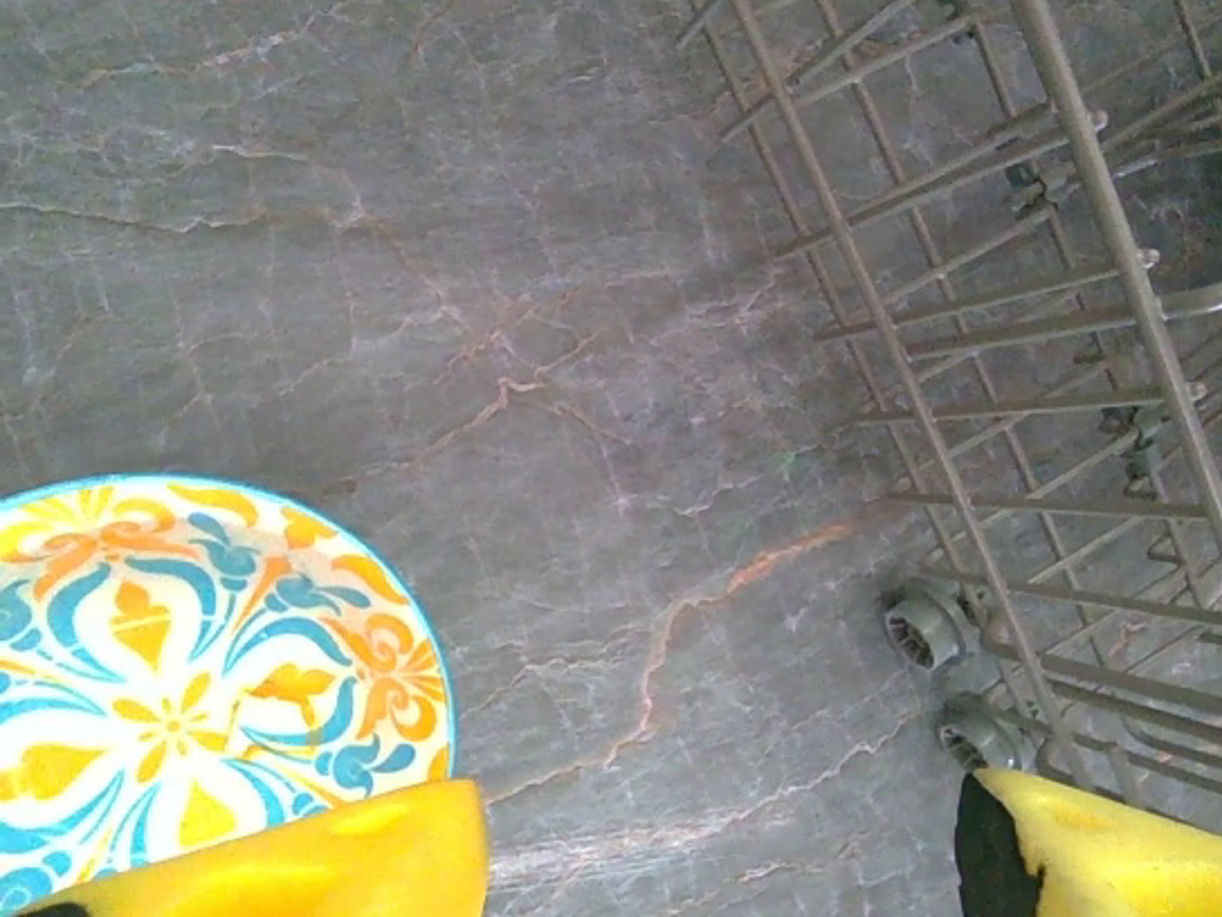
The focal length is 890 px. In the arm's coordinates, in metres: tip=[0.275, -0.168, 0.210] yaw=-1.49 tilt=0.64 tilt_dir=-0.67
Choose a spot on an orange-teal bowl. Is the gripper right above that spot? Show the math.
Orange-teal bowl: pixel (192, 682)
Going straight down, the gripper lands at: (433, 608)
Error right in the image ~ -0.064 m
Error up in the image ~ -0.011 m
Image right, in the arm's axes = (cos(yaw), sin(yaw)) = (cos(-1.49), sin(-1.49)) = (0.081, -0.997)
Image up, in the arm's axes = (-sin(yaw), cos(yaw)) = (0.997, 0.081)
Move = error right * image right + error up * image up = -0.064 * (0.081, -0.997) + (-0.011) * (0.997, 0.081) = (-0.016, 0.063) m
New position = tip + move = (0.275, -0.168) + (-0.016, 0.063) = (0.259, -0.105) m
Length of the move = sqrt((-0.016)**2 + 0.063**2) = 0.065 m
Lined up (within 0.02 m)? 0.065 >= 0.02, so no
